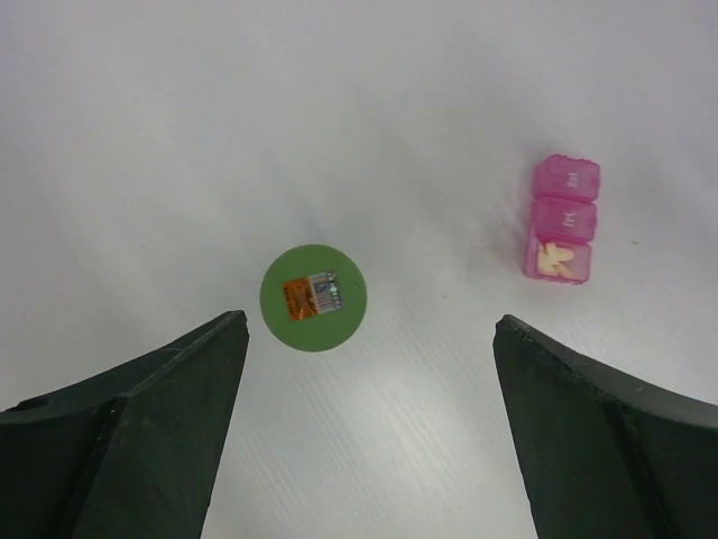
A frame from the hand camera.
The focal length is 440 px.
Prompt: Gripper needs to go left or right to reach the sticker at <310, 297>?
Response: Left.

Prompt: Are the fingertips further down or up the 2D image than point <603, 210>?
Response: In the 2D image, the fingertips appear further down.

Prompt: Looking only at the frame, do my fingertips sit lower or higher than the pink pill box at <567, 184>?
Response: The fingertips are lower in the frame.

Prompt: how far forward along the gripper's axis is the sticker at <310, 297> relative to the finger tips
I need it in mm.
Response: Roughly 37 mm ahead of the tips.

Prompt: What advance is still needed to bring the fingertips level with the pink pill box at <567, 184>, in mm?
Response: 155 mm or so.

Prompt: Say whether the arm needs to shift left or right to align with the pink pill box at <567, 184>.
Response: Right, as far as I can tell.

